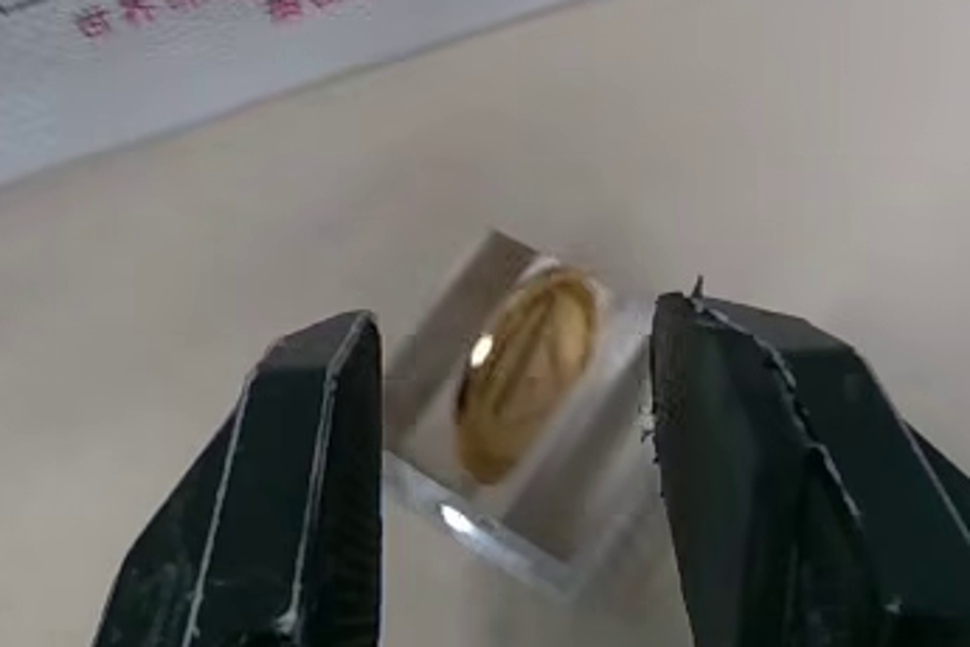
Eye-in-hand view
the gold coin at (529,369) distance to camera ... 124 millimeters
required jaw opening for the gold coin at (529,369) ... 12 millimeters
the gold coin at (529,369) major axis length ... 25 millimeters
